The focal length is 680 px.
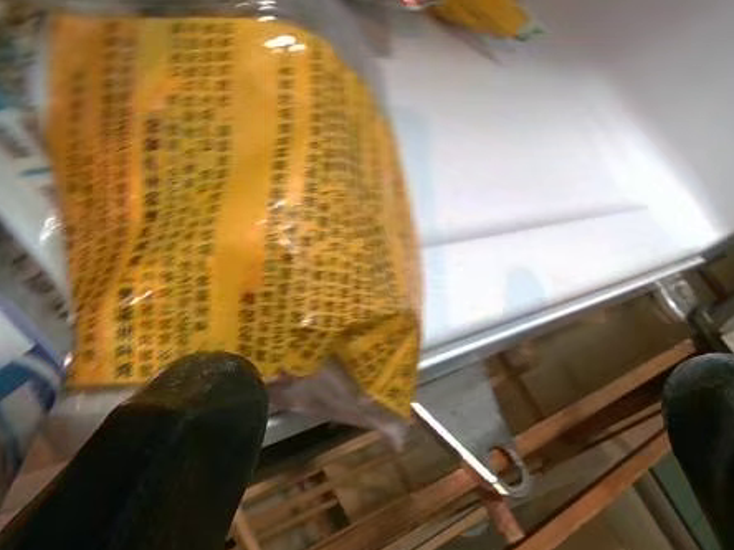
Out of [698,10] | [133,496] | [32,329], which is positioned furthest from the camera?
[698,10]

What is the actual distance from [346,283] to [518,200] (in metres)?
0.148

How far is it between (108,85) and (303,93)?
0.115 ft

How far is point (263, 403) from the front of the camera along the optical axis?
100 millimetres

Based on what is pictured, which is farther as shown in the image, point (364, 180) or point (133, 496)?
point (364, 180)

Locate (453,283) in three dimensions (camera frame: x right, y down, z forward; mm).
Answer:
(28, 3, 212)

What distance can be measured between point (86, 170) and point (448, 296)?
4.56 inches

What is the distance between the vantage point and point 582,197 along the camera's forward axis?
28.3 cm

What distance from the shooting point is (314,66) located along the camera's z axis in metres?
0.130

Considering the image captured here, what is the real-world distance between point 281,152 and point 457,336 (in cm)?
9.8

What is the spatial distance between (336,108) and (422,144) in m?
0.111

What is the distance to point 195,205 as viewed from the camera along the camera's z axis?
12.1 centimetres

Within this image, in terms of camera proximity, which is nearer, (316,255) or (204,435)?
(204,435)

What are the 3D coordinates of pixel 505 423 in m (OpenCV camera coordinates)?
(0.052, 0.056, 0.246)

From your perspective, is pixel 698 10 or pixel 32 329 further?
pixel 698 10

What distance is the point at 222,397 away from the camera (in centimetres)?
8.7

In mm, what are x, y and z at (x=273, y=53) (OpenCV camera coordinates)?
(-17, -41, 128)

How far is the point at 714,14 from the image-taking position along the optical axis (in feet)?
1.021

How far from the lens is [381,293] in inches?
5.02

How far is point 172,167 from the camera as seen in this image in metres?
0.123

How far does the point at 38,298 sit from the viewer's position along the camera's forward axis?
115 millimetres

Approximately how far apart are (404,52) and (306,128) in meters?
0.145

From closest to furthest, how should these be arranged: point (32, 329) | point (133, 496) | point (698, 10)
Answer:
point (133, 496) → point (32, 329) → point (698, 10)
